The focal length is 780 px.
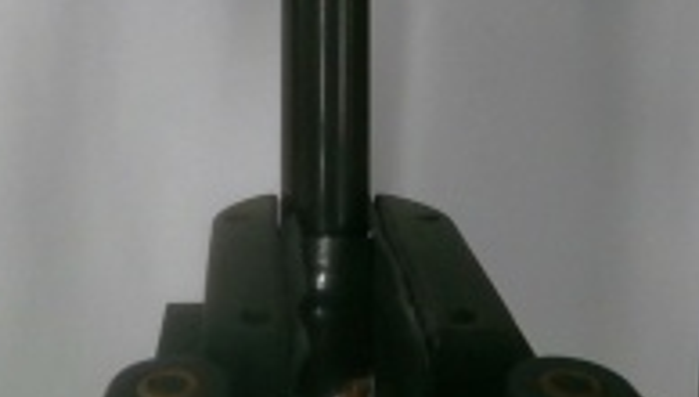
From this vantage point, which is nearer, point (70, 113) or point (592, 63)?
point (70, 113)

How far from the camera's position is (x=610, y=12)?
0.206 metres

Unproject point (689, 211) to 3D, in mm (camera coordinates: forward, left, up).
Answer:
(196, -80, -3)

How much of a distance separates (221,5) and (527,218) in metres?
0.089

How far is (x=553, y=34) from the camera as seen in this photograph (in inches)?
7.97

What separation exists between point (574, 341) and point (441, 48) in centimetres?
7.6

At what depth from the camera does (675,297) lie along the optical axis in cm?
19.1

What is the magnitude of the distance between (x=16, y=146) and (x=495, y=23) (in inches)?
4.73

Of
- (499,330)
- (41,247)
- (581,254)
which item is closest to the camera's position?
(499,330)

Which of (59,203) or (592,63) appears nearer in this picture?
(59,203)

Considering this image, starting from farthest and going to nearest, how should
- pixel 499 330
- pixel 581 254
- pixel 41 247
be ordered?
pixel 581 254, pixel 41 247, pixel 499 330

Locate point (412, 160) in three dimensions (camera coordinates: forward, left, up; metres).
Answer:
(0.189, -0.014, 0.009)

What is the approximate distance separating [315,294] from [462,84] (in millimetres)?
116

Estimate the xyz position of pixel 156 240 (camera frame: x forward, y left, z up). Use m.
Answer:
(0.174, 0.044, -0.009)

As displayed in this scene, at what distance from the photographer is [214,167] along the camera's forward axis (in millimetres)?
180

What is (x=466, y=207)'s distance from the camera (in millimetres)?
188

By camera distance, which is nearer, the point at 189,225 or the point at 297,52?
the point at 297,52

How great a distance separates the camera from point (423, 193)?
0.615 feet

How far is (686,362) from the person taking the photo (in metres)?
0.188

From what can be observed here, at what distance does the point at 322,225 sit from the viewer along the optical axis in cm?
9.0

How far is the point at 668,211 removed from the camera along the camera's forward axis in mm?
196

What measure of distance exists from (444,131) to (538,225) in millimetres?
31

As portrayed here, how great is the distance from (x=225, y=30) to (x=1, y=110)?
0.185 feet
